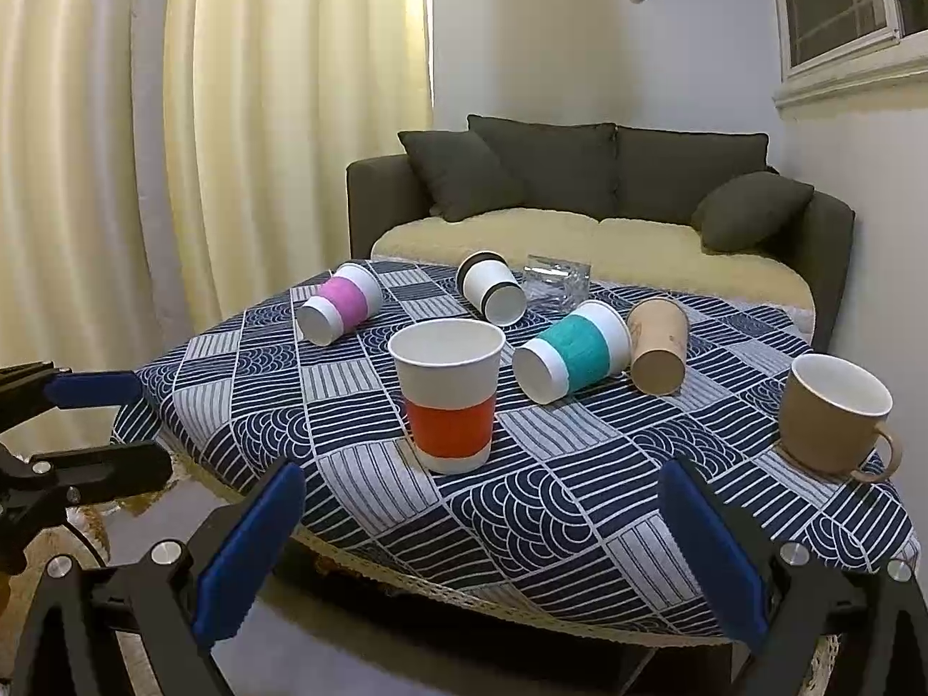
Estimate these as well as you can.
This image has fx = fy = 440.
A horizontal scan of the image sees the teal-banded cup at pixel (584, 349) before the brown mug at pixel (834, 407). At which edge, left or right, does the scan finish?
a: left
b: right
b
If someone pokes the left side of the brown mug at pixel (834, 407) from the camera's perspective, does it slide closer or farther with respect to the plain brown cup at pixel (659, 326)?
a: closer
b: farther
b
Scanning sideways across the image, starting from which edge, right or left, would the plain brown cup at pixel (659, 326) turn up later?
a: left
b: right
a
A rangefinder aimed at the teal-banded cup at pixel (584, 349) accidentally measured the brown mug at pixel (834, 407) instead. Is the resulting reading for the teal-banded cup at pixel (584, 349) too low or too high?
a: too high
b: too low
b
Suppose a depth-based mist overlay is applied to the picture. Which of the brown mug at pixel (834, 407) or the plain brown cup at pixel (659, 326) would be hidden less by the mist?
a: the plain brown cup
b: the brown mug
b
